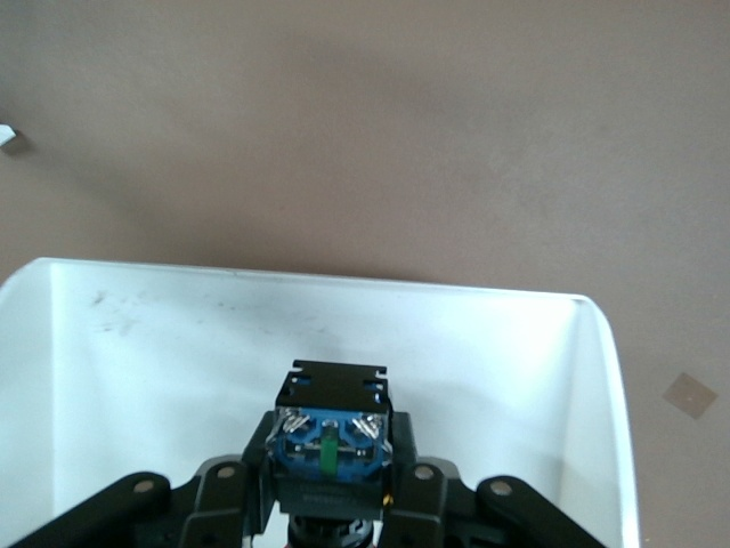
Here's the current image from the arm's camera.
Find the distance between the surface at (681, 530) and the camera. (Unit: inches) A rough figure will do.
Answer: 13 in
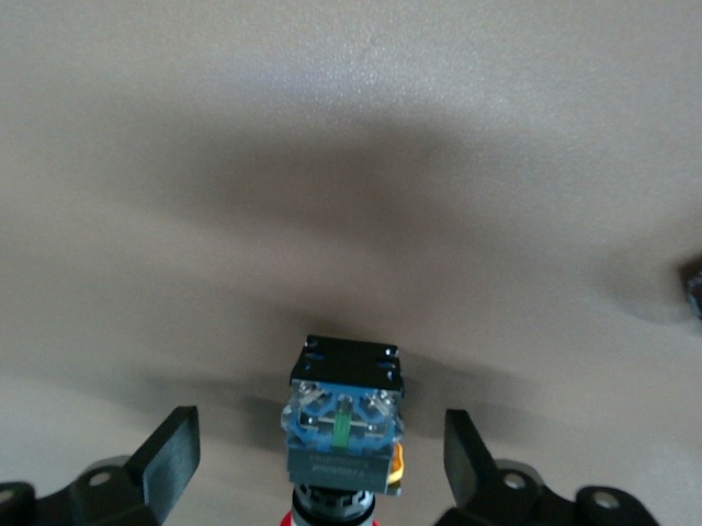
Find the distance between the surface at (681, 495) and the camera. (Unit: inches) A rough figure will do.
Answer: 6 in
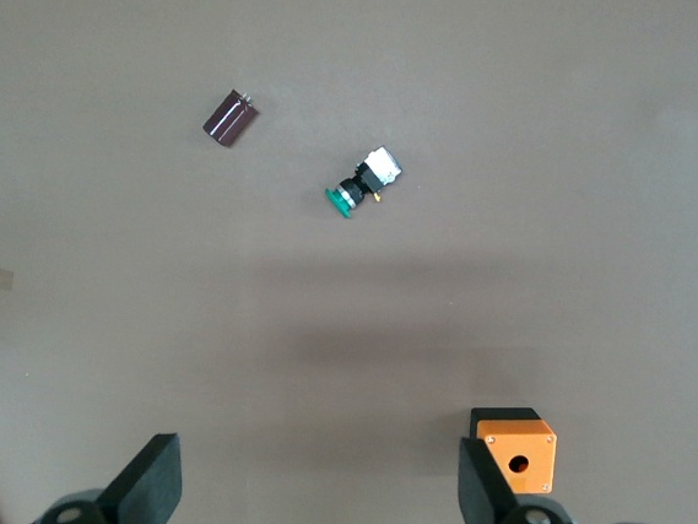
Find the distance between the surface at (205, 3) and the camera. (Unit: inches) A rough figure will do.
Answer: 19 in
